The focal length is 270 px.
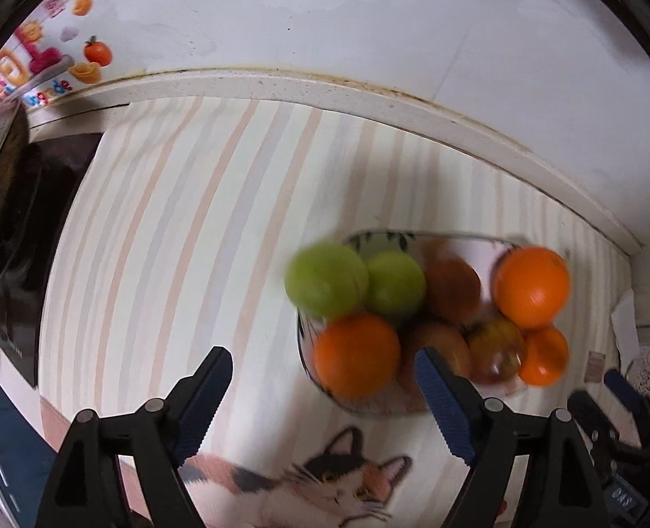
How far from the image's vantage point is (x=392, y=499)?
198mm

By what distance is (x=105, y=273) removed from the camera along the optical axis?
0.23m

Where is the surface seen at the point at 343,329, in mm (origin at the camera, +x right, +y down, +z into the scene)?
(13, 43, 177)

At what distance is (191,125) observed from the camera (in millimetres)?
274

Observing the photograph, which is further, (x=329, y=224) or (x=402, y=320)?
(x=329, y=224)

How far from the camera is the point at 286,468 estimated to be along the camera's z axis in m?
0.20

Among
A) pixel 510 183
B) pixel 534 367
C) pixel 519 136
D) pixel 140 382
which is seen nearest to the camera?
pixel 534 367

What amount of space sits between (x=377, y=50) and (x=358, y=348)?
0.874ft

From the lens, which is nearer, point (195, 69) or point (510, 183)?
point (195, 69)

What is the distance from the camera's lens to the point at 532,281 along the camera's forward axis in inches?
7.13

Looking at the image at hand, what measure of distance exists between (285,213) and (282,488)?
0.28 metres

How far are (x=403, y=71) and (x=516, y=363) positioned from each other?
11.61 inches

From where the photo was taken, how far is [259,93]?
27.5 centimetres

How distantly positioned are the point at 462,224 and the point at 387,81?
0.18m

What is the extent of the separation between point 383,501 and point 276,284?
25.7 centimetres

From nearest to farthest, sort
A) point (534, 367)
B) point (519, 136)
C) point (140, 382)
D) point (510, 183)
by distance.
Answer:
point (534, 367) → point (140, 382) → point (519, 136) → point (510, 183)

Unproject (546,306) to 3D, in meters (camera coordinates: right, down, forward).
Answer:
(0.194, 0.035, 0.176)

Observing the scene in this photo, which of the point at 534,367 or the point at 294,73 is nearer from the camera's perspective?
the point at 534,367

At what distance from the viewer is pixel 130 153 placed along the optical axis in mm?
263

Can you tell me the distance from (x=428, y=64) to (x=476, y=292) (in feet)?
0.72

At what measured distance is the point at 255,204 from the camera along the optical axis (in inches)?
10.10

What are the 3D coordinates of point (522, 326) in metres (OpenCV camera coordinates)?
(0.183, 0.056, 0.197)

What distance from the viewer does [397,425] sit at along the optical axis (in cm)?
21.8
